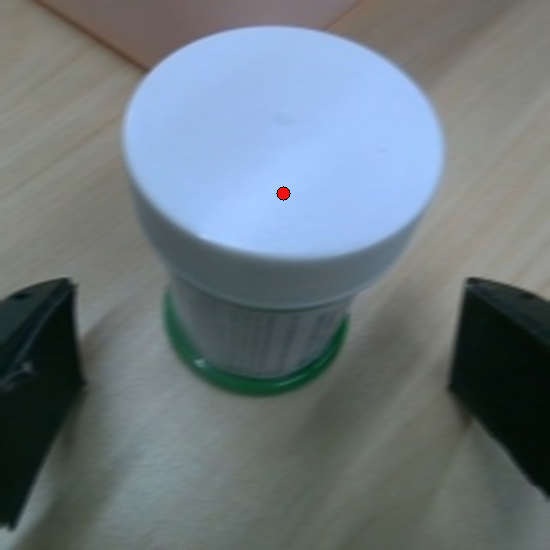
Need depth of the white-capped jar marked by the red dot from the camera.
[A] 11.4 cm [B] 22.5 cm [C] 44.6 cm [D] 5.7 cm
D
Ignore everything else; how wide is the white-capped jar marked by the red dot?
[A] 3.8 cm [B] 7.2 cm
A
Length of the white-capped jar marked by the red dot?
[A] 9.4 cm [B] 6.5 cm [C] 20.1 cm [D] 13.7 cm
B
